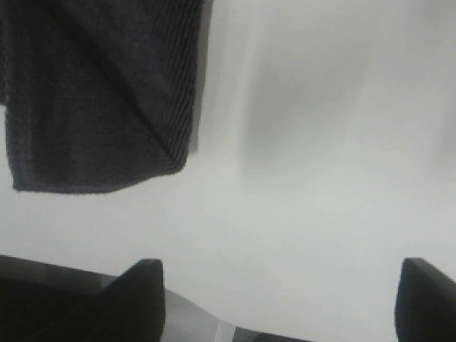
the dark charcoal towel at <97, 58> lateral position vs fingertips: Left: 62 mm
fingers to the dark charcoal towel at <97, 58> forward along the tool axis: 58 mm
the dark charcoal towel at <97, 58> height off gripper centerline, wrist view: Up: 56 mm
